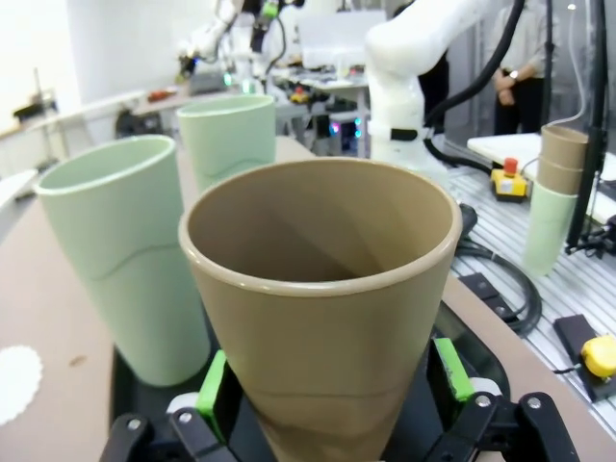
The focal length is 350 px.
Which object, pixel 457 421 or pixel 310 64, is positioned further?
pixel 310 64

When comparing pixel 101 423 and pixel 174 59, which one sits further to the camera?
pixel 174 59

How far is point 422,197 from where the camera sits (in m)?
0.12

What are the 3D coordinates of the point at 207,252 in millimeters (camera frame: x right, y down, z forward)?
(-33, 5, 113)

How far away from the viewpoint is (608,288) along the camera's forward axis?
1.514 ft

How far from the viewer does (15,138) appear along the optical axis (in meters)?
2.53

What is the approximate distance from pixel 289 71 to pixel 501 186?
2.23m

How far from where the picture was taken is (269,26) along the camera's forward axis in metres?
0.63

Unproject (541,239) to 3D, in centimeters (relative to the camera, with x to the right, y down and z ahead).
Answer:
(38.6, 0.4, 49.0)

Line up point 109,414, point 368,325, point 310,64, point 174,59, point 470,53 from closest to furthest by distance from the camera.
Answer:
1. point 368,325
2. point 109,414
3. point 310,64
4. point 470,53
5. point 174,59

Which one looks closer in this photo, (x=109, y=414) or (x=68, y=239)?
(x=68, y=239)

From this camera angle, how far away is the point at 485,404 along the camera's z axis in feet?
0.28

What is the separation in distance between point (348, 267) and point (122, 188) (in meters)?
0.11

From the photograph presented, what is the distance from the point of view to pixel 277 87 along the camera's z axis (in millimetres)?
2184

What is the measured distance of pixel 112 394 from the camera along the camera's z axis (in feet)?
0.66

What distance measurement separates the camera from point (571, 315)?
0.43 meters

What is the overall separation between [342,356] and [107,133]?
12.466 feet

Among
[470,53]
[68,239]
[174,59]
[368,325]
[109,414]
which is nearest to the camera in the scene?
[368,325]

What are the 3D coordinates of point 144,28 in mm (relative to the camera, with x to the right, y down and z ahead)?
(-2087, -2681, 3624)

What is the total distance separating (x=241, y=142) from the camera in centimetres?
26.8

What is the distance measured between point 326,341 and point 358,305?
0.01m

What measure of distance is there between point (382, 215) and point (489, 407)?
3.28 inches

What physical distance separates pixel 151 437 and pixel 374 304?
0.234 ft
